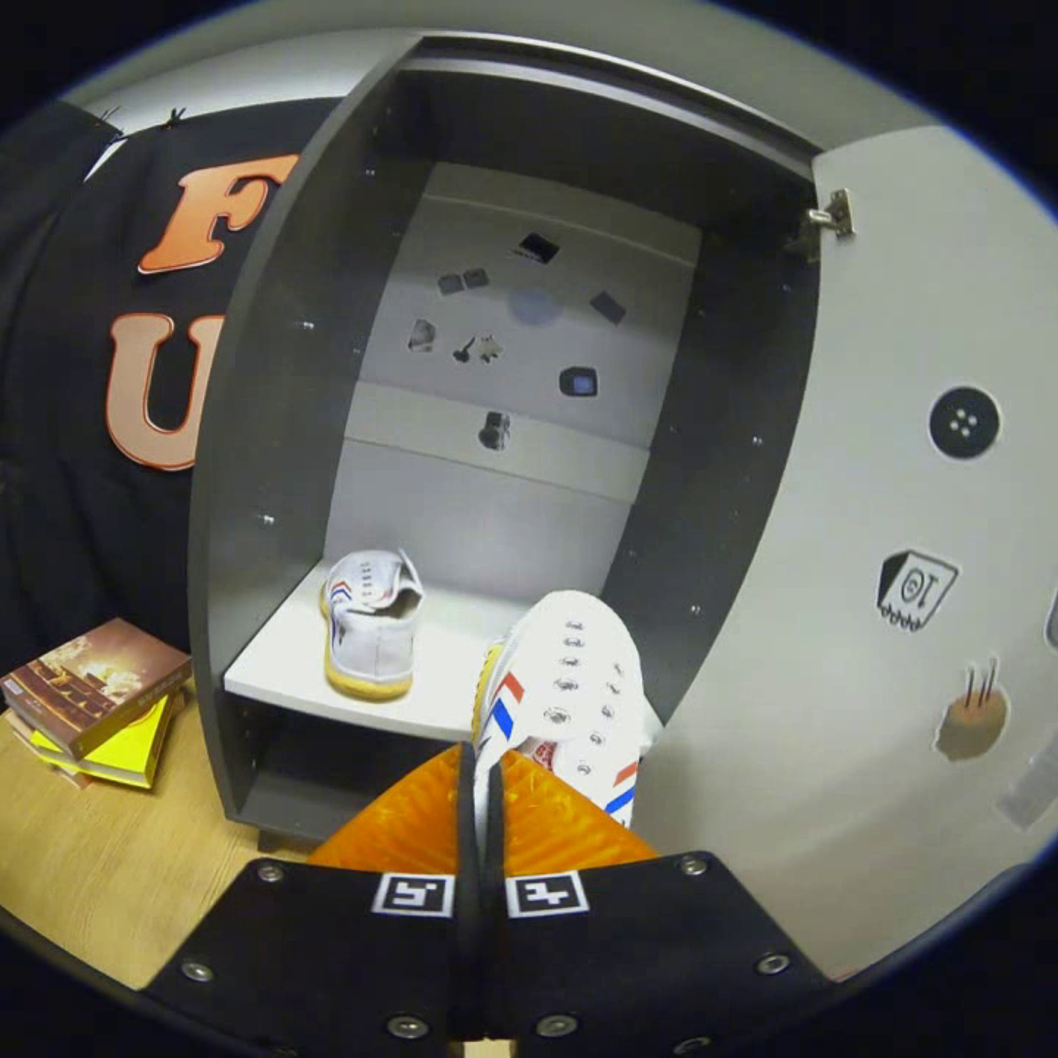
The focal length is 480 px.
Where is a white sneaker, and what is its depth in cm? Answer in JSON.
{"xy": [369, 592], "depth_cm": 40.3}
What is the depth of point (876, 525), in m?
0.183
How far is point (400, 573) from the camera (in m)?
0.442
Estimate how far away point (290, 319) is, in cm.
26.7
